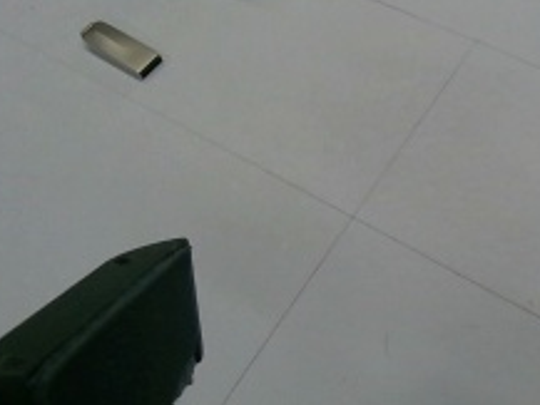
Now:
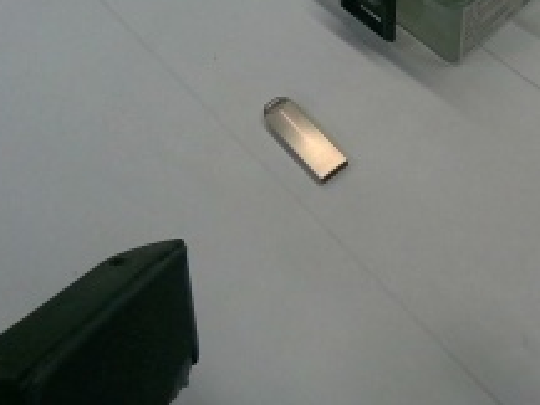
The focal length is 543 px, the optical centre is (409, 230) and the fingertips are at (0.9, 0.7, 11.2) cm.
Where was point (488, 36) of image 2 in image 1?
out of view
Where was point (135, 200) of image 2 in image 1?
out of view
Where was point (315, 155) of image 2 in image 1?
[131, 58]
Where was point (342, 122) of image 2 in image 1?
[151, 30]
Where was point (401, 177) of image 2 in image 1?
[209, 59]
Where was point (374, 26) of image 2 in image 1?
out of view
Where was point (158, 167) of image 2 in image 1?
out of view
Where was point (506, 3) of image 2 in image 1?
out of view
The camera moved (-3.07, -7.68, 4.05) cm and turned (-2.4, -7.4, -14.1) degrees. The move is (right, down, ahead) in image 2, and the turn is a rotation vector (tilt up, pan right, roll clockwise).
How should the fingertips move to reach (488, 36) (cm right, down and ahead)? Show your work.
In image 1: out of view, so can't triangulate
Estimated depth ≈ 20.6 cm
Right of the camera = (x - centre x) · depth / focal length = (488 - 409) · 20.6 / 543 = 3.0 cm
Down from the camera = (y - centre y) · depth / focal length = (36 - 230) · 20.6 / 543 = -7.4 cm
From the fingertips = (right, down, depth) - fingertips = (3.0, -7.4, 20.6) - (0.9, 0.7, 11.2) = (2.1, -8.1, 9.4) cm
Is that point where the fingertips would close? no
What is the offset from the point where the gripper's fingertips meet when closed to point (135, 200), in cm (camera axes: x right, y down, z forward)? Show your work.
In image 1: out of view, so can't triangulate
Estimated depth ≈ 19.0 cm
Right of the camera = (x - centre x) · depth / focal length = (135 - 409) · 19.0 / 543 = -9.6 cm
Down from the camera = (y - centre y) · depth / focal length = (200 - 230) · 19.0 / 543 = -1.0 cm
From the fingertips = (right, down, depth) - fingertips = (-9.6, -1.0, 19.0) - (0.9, 0.7, 11.2) = (-10.5, -1.7, 7.8) cm
Is that point where the fingertips would close? no
